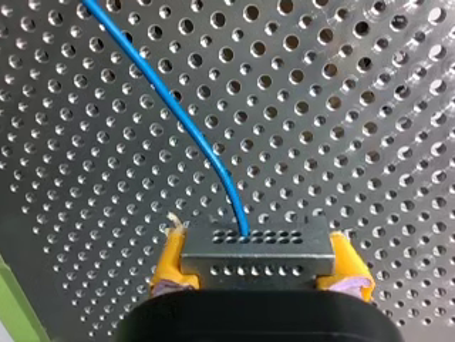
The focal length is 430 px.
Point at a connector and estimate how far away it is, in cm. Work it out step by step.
Position in the image: (258, 260)
Endpoints: (182, 258), (333, 253)
Apparent size = √((333 - 182)² + (258 - 253)²) = 151 px
Real size ≈ 4.3 cm
Depth = focal length · real size / apparent size = 430 · 4.3 / 151 = 12.2 cm
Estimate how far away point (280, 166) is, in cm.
29.9
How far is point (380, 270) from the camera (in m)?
0.32
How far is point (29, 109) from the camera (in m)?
0.30
